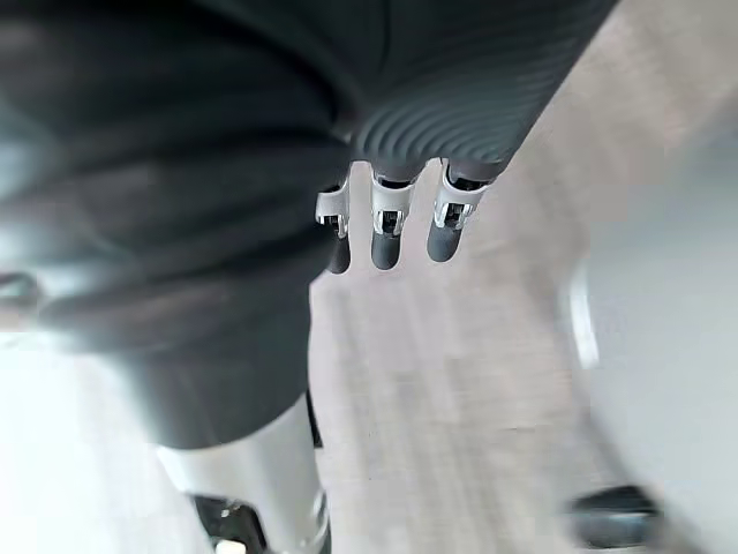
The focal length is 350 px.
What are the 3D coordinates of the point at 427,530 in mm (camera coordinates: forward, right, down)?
(565, 108, 388)

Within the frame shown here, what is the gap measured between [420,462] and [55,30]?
64.1 cm

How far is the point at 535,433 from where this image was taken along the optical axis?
0.52 m

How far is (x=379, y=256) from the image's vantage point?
0.605 ft

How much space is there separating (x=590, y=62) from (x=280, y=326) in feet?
2.27

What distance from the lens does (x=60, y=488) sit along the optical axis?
103.1cm

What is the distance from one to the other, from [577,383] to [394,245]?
0.46 metres

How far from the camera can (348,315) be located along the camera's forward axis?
66.6 cm

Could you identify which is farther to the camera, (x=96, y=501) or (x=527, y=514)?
(x=96, y=501)

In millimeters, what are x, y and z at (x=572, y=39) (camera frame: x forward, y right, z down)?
(62, 38, -45)

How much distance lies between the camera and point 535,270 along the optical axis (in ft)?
1.76

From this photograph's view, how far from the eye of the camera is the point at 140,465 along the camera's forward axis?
0.88m

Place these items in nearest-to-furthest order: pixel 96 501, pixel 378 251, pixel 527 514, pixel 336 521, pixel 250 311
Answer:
pixel 250 311 < pixel 378 251 < pixel 527 514 < pixel 336 521 < pixel 96 501

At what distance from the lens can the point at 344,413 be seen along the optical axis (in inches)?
25.53

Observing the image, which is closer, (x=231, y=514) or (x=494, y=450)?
(x=231, y=514)

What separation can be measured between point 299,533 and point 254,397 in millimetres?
33

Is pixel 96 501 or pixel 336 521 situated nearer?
pixel 336 521

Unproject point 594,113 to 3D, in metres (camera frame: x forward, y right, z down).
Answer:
(0.523, 0.353, -0.268)

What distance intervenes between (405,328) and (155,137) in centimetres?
58.7

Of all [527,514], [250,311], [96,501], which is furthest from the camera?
[96,501]

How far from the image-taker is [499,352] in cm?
54.6

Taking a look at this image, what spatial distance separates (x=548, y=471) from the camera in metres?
0.50

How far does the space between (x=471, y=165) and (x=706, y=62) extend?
0.63 metres
